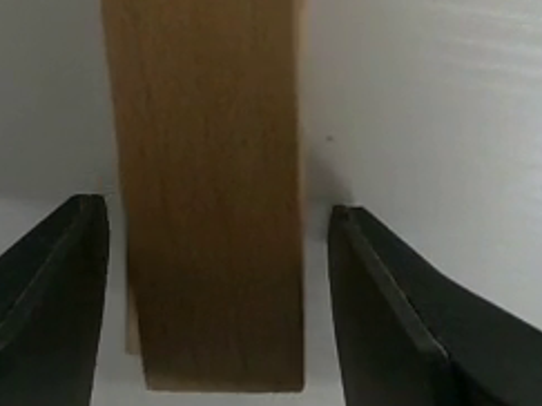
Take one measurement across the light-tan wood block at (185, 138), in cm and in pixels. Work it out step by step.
True size ≈ 2.4 cm
Endpoints: (119, 138), (297, 138)
Apparent size = 297 - 119 = 178 px
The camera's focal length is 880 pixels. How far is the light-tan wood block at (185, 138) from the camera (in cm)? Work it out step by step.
Distance = focal length * true size / apparent size = 880 * 2.4 / 178 = 11.9 cm
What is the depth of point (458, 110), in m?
0.141
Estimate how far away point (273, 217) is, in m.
0.122
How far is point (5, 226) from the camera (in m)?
0.157
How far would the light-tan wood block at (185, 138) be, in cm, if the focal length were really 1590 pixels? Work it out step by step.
Distance = focal length * true size / apparent size = 1590 * 2.4 / 178 = 21.4 cm
